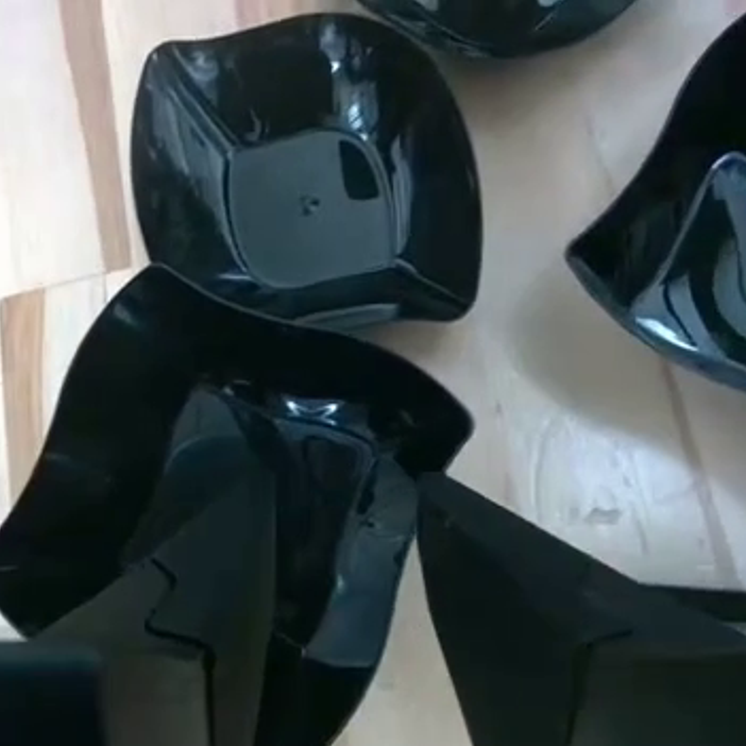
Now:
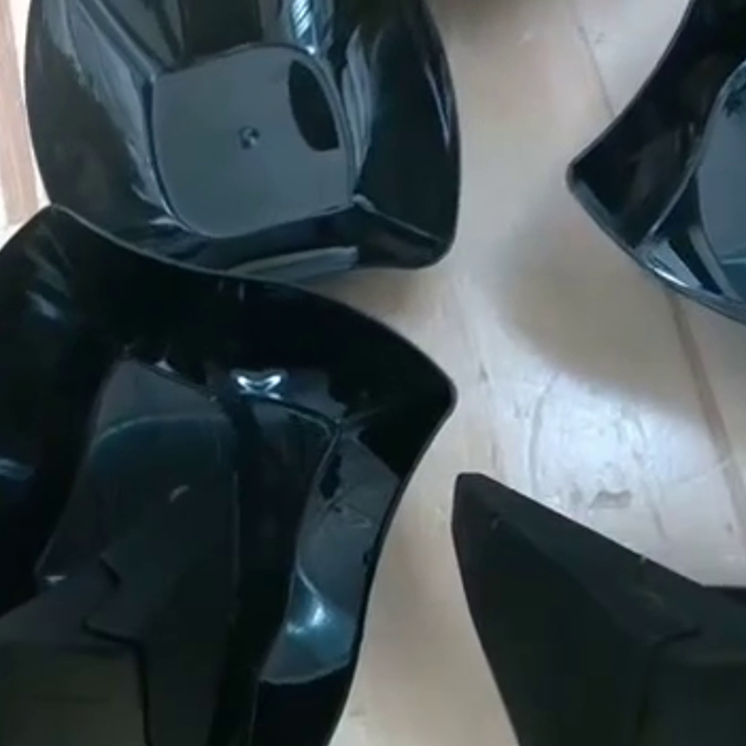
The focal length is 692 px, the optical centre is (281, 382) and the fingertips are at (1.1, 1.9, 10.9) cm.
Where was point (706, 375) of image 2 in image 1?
[687, 415]
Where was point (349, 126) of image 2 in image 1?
[392, 200]
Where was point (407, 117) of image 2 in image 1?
[438, 195]
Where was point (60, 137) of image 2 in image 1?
[157, 205]
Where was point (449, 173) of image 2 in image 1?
[473, 243]
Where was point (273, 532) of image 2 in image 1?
[320, 540]
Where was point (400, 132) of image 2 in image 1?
[433, 207]
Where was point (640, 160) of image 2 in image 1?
[634, 235]
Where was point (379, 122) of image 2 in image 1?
[416, 197]
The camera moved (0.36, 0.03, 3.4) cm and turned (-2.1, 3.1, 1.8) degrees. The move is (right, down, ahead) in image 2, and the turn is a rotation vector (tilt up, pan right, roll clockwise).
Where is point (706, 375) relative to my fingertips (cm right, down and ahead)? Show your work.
In image 1: (687, 415)
Lens distortion: small
Corrected for the turn = (687, 415) rotated by (2.1, -3.1, -1.8) degrees = (638, 377)
Disparity in x = 638 − 706 = -68 px
Pixels from centre = 638 − 281 = 357 px
Depth = (focal length × move right − pixels from centre × move ahead) ÷ disparity = (692 × 0.36 − 357 × 3.4) ÷ (-68) = (249.12 − 1213.8) ÷ (-68) = -964.68 ÷ (-68) = 14.2 cm
Right of the camera = (x − centre x) × depth ÷ focal length = (706 − 281) × 14.2 ÷ 692 = 8.7 cm
Down from the camera = (y − centre y) × depth ÷ focal length = (375 − 382) × 14.2 ÷ 692 = -0.1 cm
Offset = (right, down, depth) − fingertips = (8.7, -0.1, 14.2) − (1.1, 1.9, 10.9) = (7.6, -2.0, 3.3) cm
If I closed now, would that point be between the fingertips? no
